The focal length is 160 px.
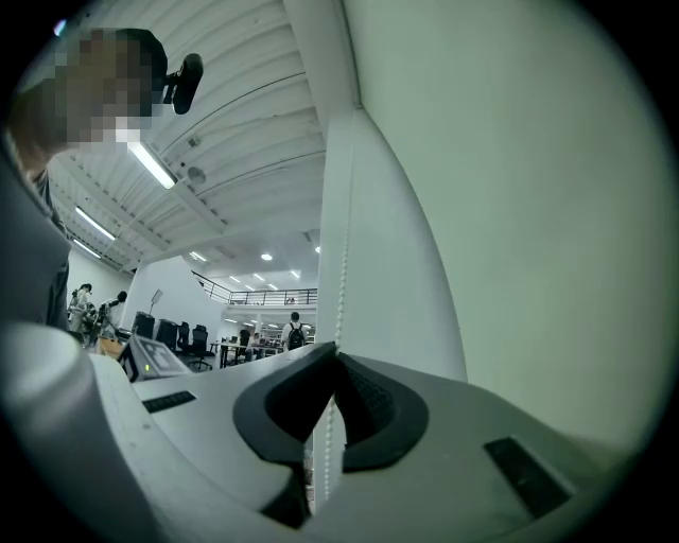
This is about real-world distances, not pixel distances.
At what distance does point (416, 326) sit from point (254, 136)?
1.682 metres

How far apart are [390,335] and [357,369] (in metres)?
0.163

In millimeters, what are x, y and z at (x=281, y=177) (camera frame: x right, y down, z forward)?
(-548, -936, 1457)

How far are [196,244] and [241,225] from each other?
3.037 ft

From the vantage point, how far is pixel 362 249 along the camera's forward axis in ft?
0.960

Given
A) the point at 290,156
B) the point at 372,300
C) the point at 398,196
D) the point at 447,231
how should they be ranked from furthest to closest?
the point at 290,156 > the point at 398,196 > the point at 372,300 > the point at 447,231

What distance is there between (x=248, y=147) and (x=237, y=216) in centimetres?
102.2

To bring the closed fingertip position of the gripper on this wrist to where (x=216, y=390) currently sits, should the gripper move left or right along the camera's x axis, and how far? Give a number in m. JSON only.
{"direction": "left", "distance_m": 0.043}

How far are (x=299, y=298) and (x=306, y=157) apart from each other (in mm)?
2981

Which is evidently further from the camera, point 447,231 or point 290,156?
point 290,156

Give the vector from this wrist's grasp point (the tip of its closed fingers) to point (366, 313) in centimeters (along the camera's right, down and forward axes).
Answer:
(5.5, 1.6, 13.7)

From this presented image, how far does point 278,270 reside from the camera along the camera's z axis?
3462 mm

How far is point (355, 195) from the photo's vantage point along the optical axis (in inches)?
14.08

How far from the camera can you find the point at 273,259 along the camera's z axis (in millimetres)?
3208

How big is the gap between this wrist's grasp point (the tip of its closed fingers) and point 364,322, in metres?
0.144

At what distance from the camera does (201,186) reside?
139.8 cm

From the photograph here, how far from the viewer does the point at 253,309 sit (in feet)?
12.024

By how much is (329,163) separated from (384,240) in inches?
13.30

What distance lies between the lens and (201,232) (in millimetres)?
2027

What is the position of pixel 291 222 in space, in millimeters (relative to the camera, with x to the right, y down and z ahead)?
(-531, -567, 1841)

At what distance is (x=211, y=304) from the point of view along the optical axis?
143.17 inches

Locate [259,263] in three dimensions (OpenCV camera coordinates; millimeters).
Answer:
(-1652, -130, 3286)

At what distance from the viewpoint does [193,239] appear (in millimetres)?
2026

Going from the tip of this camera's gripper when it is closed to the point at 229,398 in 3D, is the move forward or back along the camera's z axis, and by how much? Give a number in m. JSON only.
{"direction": "back", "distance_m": 0.061}

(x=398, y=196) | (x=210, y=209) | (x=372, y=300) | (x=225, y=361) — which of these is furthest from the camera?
(x=225, y=361)

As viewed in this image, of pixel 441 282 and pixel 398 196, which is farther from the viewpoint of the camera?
pixel 398 196

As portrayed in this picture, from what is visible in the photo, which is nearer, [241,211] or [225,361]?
[241,211]
